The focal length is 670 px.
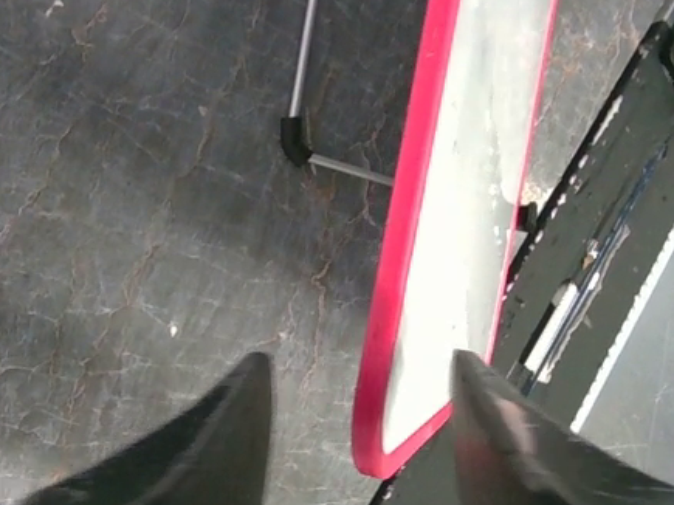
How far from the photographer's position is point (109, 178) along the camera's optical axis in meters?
0.31

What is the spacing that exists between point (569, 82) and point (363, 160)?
0.579 ft

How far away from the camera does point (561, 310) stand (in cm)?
46.1

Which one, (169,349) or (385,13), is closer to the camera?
(169,349)

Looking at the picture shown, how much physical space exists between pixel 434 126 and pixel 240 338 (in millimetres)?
227

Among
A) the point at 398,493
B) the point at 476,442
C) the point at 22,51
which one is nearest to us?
the point at 476,442

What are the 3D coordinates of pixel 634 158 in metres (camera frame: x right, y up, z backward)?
(0.222, 0.070, -0.491)

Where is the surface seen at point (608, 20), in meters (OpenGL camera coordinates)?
(0.191, 0.163, -0.468)

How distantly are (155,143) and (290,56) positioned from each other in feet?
0.28

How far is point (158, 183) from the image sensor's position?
31.8cm

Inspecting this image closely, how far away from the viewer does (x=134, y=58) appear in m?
0.31

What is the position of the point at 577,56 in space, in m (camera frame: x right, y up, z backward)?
(0.164, 0.134, -0.455)

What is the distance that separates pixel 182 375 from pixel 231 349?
0.091 ft

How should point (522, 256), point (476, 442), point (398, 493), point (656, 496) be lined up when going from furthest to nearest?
point (522, 256), point (398, 493), point (476, 442), point (656, 496)

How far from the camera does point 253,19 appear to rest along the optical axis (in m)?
0.34

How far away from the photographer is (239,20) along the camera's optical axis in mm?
333

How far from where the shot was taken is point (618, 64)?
47.6cm

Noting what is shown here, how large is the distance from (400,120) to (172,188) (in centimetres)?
13.7

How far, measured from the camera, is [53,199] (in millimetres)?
296

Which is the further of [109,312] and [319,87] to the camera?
[319,87]

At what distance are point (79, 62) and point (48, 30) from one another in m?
0.02

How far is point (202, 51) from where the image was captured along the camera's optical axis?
0.33 meters

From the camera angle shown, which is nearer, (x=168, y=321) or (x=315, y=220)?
(x=168, y=321)
